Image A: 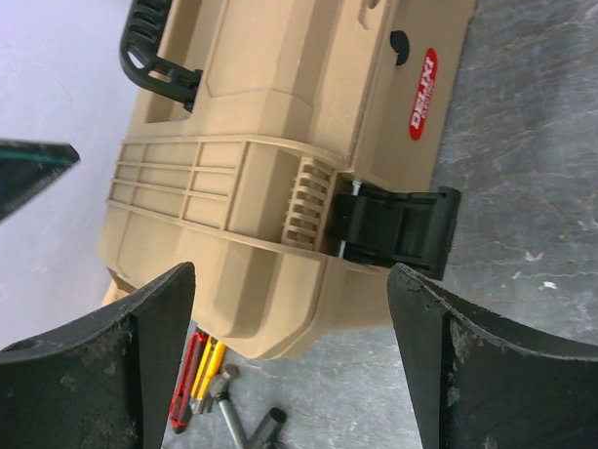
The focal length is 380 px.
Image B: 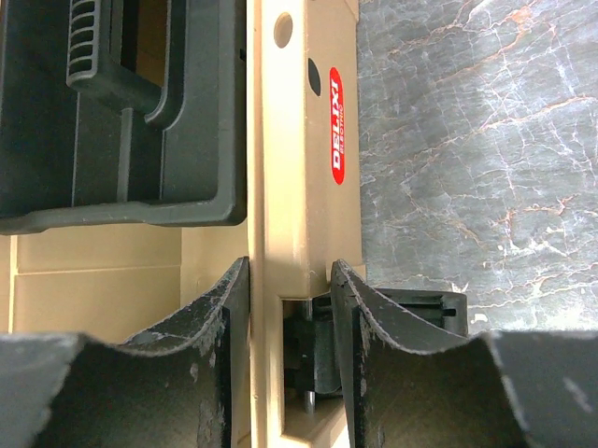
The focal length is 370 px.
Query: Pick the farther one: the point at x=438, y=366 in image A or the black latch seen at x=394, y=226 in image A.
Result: That's the black latch seen at x=394, y=226 in image A.
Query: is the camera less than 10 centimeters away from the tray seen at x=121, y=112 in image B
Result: no
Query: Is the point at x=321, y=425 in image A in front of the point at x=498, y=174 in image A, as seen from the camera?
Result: no
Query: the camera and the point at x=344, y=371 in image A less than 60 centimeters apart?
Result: yes
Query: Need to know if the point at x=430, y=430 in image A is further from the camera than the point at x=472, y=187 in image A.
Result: no
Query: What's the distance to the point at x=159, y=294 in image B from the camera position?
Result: About 33 centimeters.
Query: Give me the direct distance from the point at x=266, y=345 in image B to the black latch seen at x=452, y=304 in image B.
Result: Around 7 centimeters.
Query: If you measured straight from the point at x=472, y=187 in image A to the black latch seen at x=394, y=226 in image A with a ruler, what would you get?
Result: About 18 centimeters apart.
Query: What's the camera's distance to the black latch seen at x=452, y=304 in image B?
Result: Maybe 14 centimeters.
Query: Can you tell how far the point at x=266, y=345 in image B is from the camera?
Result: 14 centimeters or so.
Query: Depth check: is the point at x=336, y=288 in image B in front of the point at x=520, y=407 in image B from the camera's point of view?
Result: no
